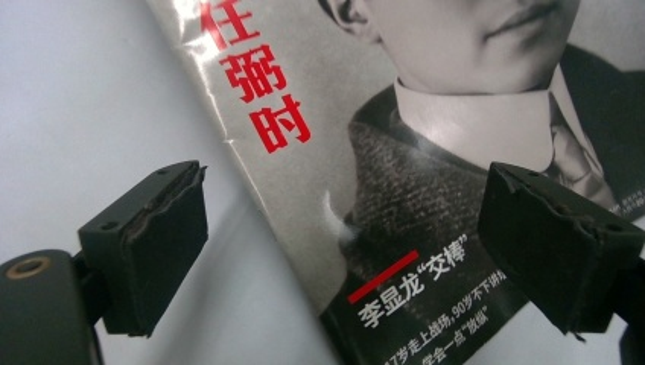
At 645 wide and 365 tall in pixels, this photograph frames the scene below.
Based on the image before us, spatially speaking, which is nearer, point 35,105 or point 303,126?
point 303,126

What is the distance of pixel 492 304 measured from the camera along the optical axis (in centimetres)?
11.1

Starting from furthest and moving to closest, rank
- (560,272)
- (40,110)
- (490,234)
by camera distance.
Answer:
(40,110) → (490,234) → (560,272)

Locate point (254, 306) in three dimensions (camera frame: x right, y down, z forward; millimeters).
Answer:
(-23, 42, 111)

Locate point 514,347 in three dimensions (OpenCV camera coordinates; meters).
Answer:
(0.070, 0.060, 0.120)

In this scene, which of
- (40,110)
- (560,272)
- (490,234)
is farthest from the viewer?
(40,110)

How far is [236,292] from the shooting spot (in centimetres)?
11.2

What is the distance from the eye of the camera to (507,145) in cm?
12.2

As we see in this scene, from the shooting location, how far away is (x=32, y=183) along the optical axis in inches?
4.53

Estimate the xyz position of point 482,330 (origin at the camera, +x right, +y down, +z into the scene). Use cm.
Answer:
(5.5, 5.1, 11.3)

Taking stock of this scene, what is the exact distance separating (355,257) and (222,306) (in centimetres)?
4.8

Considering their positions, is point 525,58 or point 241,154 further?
point 525,58

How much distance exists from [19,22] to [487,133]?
0.195m

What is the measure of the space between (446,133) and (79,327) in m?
0.111

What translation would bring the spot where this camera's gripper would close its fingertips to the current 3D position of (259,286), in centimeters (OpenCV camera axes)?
(-3.2, 3.4, 0.2)

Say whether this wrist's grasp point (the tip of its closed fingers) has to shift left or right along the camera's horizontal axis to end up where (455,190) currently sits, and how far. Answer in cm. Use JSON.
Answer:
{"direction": "right", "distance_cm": 3.5}

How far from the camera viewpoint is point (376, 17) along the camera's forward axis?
0.114 m

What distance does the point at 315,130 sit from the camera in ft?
0.339

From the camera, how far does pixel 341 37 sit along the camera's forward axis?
0.110m

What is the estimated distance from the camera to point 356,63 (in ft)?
0.362

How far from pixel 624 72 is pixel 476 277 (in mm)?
125

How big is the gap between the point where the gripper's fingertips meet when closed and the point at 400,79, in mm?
42

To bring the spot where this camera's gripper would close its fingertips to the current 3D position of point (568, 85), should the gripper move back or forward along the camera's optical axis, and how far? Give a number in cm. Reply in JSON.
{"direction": "forward", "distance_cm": 2.6}

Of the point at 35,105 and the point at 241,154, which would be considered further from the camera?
the point at 35,105

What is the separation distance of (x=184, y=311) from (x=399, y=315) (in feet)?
0.230

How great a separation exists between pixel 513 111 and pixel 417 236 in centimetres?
6.5

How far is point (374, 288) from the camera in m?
0.102
